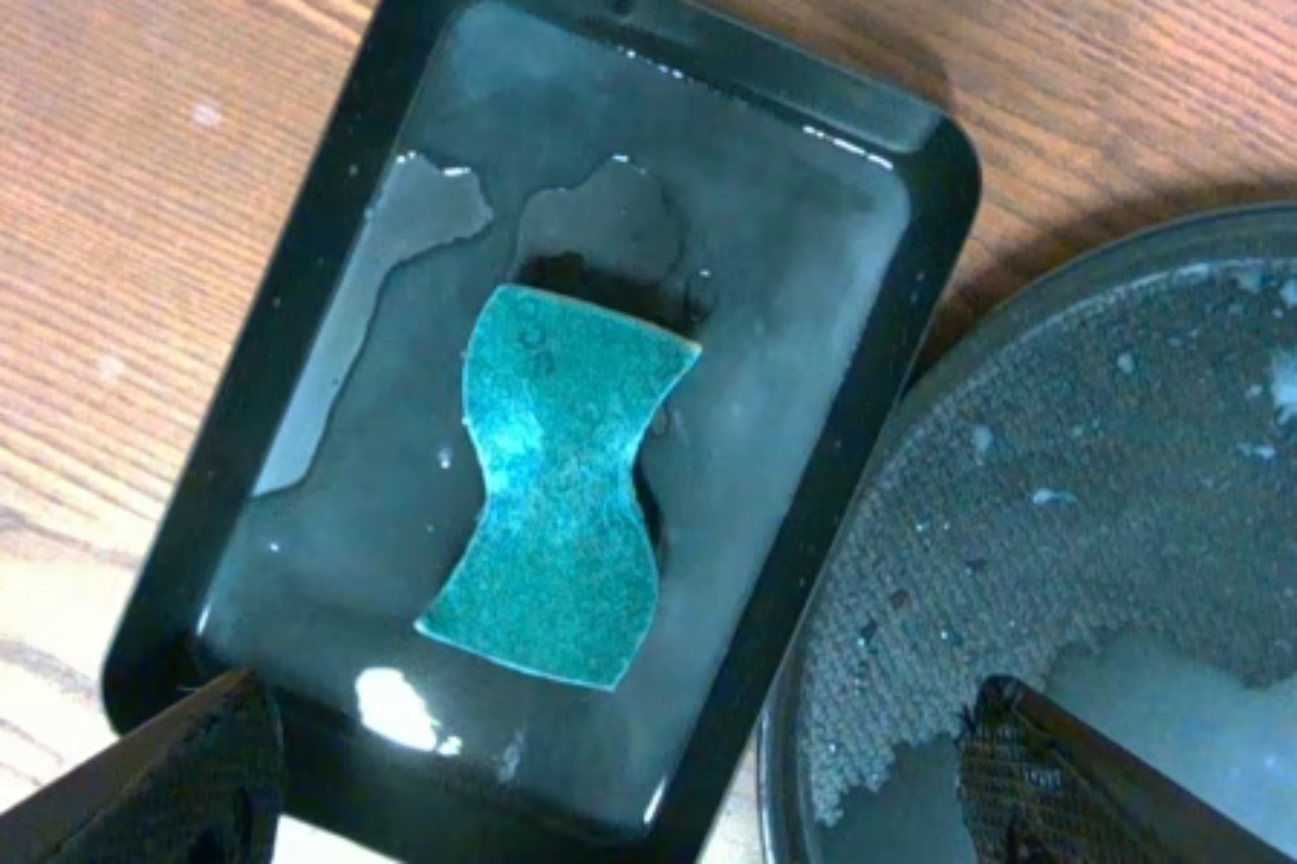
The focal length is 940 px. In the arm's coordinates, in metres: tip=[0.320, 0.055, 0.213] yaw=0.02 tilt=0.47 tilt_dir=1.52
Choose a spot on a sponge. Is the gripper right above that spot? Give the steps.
Sponge: pixel (561, 489)
Where the gripper would land: (595, 509)
Gap right in the image ≈ -0.010 m
Gap up in the image ≈ 0.006 m
Image right, in the arm's axes = (cos(yaw), sin(yaw)) = (cos(0.02), sin(0.02)) = (1.000, 0.020)
Image up, in the arm's axes = (-sin(yaw), cos(yaw)) = (-0.020, 1.000)
Move = gap right × image right + gap up × image up = -0.010 × (1.000, 0.020) + 0.006 × (-0.020, 1.000) = (-0.010, 0.006) m
Goal = tip + move = (0.320, 0.055) + (-0.010, 0.006) = (0.310, 0.061) m
Distance to move = √((-0.010)² + 0.006²) = 0.012 m
Lined up (within 0.02 m)? 0.012 < 0.02, so yes
